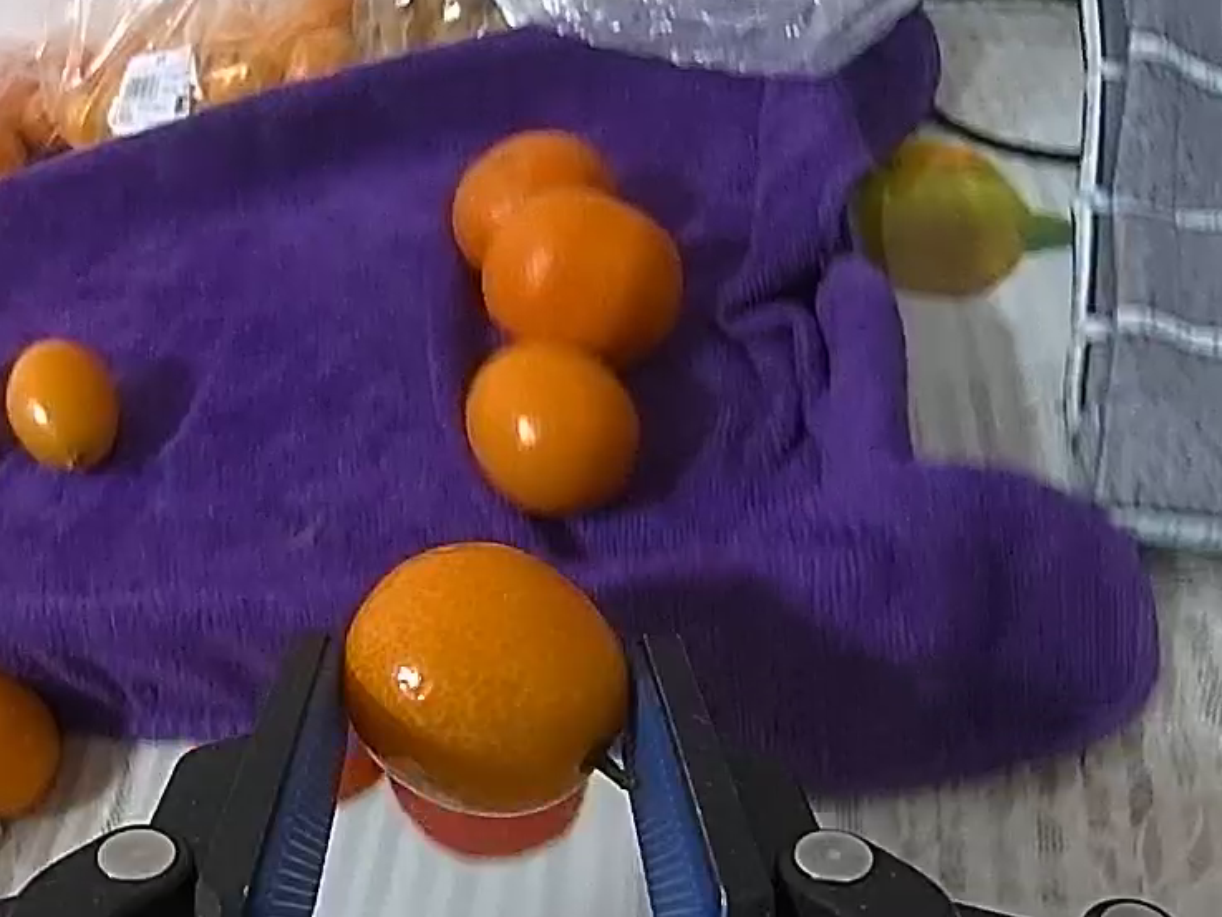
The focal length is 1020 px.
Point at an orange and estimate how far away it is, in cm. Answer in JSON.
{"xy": [486, 677], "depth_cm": 10.5}
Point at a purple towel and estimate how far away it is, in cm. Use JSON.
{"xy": [882, 617], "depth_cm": 13.2}
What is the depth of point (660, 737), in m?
0.10
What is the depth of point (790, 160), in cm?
21.2
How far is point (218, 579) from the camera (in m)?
0.22
